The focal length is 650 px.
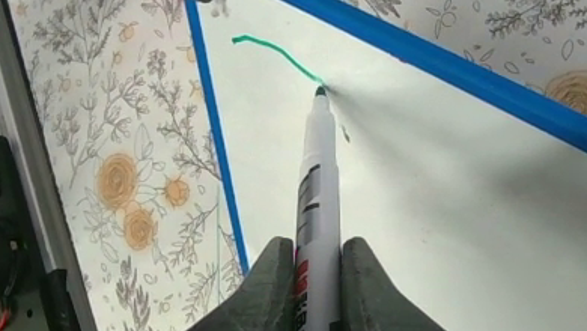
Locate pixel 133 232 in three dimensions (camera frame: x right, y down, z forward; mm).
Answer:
(-108, 45, 444)

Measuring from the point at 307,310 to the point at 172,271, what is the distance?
12.47 inches

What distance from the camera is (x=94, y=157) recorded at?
1.558 feet

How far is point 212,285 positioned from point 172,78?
14.2 cm

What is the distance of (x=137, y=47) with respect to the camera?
0.466 meters

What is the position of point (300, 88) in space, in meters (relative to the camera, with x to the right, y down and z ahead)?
(0.002, -0.024, 0.204)

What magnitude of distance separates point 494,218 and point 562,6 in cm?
18.3

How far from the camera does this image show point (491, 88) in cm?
15.4

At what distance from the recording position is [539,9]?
1.055 feet

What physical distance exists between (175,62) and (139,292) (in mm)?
156

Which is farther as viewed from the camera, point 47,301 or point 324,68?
point 47,301

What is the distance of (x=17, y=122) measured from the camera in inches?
20.45

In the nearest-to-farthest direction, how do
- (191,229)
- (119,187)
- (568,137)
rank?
(568,137) < (191,229) < (119,187)

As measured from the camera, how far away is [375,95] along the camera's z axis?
18.7 cm

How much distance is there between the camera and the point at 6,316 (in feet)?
1.575

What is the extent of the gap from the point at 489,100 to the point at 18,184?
0.433m

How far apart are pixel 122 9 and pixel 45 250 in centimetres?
18.4

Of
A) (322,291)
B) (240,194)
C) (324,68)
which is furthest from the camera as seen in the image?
(240,194)

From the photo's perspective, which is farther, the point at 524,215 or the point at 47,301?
the point at 47,301

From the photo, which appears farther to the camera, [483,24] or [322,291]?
[483,24]

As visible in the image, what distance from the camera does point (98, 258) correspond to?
45.8cm

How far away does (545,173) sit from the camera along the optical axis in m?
0.158

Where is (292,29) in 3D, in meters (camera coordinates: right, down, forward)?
(0.000, -0.039, 0.189)
